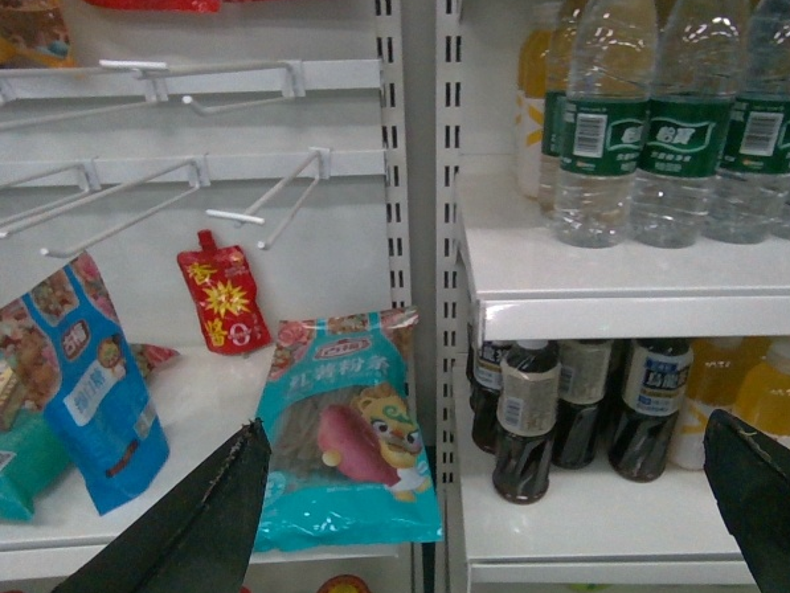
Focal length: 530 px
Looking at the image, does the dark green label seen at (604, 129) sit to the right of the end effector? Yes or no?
Yes
